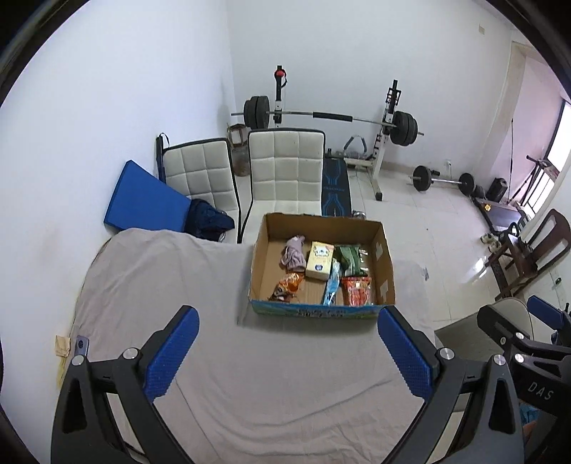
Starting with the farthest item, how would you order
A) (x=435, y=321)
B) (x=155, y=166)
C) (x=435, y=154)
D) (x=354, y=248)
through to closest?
(x=435, y=154), (x=435, y=321), (x=155, y=166), (x=354, y=248)

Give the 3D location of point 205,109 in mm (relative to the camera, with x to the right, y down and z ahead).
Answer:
(-578, -947, 1276)

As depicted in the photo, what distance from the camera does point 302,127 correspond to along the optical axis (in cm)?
188.0

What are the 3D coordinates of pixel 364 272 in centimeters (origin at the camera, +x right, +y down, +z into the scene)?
(20.4, 7.8, 55.2)

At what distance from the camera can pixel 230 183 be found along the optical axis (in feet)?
3.546

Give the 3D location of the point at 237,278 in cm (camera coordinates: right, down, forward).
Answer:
(-13.3, 9.8, 58.6)

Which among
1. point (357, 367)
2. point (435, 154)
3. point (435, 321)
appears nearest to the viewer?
point (357, 367)

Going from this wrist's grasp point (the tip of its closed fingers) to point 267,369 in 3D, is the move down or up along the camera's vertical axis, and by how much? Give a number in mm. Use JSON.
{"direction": "down", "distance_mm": 252}

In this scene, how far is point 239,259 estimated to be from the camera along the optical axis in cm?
62.4

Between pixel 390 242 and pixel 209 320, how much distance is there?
4.793ft

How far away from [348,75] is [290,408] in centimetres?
217.9

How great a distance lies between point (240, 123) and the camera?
1846mm

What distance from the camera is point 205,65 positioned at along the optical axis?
106.8 centimetres

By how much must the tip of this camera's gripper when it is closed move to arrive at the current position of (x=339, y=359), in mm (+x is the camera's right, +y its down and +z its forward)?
(123, 238, 319)

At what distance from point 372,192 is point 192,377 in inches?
78.68

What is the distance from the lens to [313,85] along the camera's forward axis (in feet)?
5.169

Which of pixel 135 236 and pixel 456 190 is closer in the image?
pixel 135 236

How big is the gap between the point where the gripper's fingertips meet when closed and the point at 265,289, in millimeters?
441

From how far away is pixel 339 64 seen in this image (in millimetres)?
1387

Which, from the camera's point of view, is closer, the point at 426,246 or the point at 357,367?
the point at 357,367

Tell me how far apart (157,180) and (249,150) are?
46.8 cm

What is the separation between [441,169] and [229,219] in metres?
2.428

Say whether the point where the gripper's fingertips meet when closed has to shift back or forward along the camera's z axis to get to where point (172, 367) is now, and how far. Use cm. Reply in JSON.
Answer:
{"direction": "back", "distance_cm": 5.4}

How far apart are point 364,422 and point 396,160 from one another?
2.393 m

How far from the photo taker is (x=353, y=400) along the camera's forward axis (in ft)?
1.262

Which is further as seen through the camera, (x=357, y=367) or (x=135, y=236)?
(x=135, y=236)

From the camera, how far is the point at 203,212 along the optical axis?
1.051 metres
